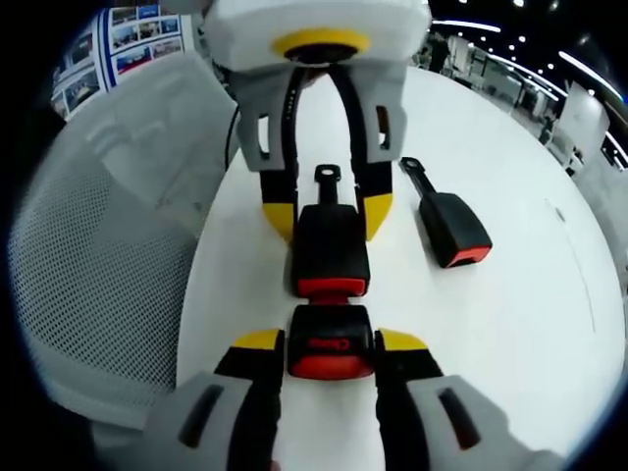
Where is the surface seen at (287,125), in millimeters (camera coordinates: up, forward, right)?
(65, 103, -18)

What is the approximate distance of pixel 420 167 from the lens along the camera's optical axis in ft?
0.735

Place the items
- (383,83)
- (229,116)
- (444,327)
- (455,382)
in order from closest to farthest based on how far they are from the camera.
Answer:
(455,382)
(383,83)
(444,327)
(229,116)

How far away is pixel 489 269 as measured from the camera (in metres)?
0.151

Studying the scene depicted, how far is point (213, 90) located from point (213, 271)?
0.281 metres

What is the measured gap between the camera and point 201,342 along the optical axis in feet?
0.408

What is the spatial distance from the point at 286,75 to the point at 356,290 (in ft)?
0.436

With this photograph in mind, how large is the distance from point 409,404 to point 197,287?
0.167 m

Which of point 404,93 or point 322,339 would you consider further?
point 404,93

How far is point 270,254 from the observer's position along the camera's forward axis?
16.7 cm

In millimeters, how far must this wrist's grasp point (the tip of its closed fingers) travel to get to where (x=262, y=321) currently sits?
46

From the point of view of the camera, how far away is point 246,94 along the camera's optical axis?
0.085 meters

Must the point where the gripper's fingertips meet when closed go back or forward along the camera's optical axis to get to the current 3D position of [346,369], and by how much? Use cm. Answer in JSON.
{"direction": "back", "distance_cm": 2.9}

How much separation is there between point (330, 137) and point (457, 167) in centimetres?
19.3

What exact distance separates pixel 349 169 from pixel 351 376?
0.676 feet

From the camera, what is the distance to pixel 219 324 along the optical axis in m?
0.134

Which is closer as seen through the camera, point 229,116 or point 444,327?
point 444,327

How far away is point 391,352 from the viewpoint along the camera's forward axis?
7.9 cm

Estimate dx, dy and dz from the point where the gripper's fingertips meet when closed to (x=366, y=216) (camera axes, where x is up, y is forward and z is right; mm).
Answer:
(78, 15, 28)

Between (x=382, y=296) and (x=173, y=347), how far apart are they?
18.6 cm

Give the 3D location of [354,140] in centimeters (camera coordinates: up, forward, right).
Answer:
(5.9, 11.2, 2.1)

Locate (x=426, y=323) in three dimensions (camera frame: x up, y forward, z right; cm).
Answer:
(-6.1, 13.1, 7.9)

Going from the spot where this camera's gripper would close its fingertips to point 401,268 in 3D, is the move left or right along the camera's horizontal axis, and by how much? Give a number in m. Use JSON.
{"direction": "right", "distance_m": 0.062}

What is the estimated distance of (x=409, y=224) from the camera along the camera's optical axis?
0.182 meters

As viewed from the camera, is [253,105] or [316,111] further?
[316,111]

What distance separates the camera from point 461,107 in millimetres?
456

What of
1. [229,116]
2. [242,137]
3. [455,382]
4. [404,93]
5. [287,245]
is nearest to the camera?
[455,382]
